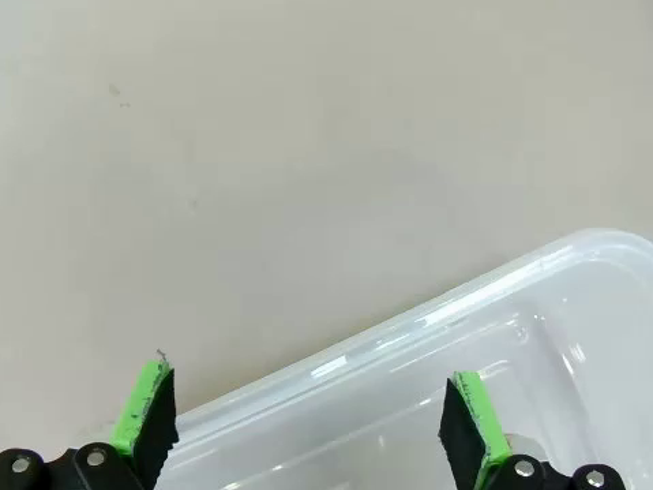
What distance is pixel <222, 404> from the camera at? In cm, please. 24.3 cm
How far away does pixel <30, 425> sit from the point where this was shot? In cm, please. 24.7 cm
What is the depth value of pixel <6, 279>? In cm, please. 26.0 cm
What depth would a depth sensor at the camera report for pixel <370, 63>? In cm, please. 26.2 cm
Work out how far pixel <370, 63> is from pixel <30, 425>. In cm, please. 29.2 cm
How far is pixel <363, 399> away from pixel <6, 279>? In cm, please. 22.5 cm
